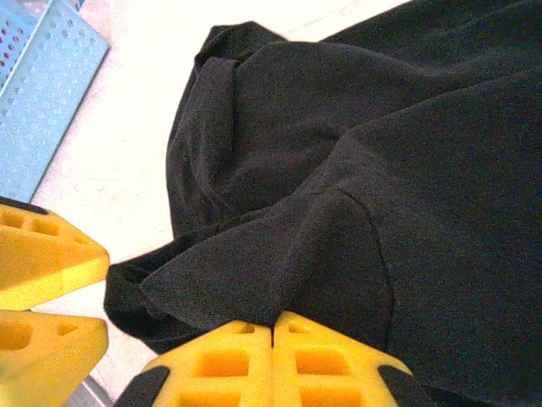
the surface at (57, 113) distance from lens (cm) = 42.2
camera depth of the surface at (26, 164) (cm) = 41.2
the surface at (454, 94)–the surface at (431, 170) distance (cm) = 4.2
